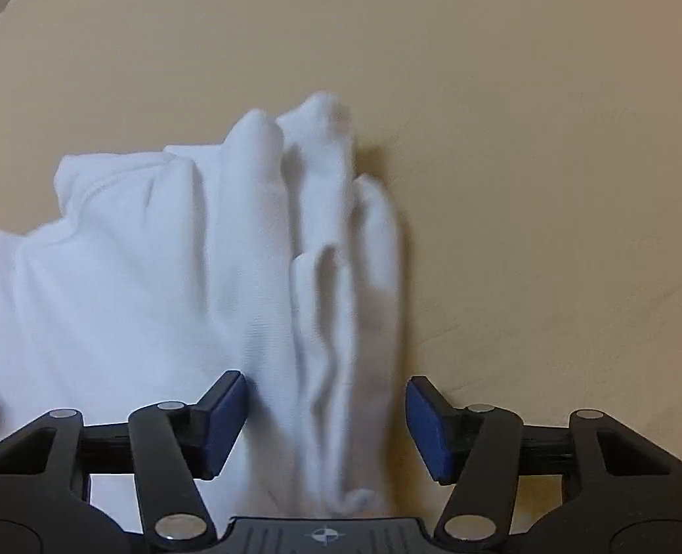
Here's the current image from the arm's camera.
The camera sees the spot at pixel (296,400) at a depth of fourteen centimetres.
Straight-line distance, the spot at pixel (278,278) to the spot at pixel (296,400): four centimetres.
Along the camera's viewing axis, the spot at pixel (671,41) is eighteen centimetres out.
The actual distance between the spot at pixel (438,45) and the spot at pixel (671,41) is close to thirteen centimetres.
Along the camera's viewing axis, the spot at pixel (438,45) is twenty-four centimetres out.
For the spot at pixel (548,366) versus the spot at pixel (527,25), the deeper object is the spot at pixel (527,25).
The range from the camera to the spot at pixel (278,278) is fifteen centimetres.
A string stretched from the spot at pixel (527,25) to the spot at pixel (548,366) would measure eighteen centimetres.
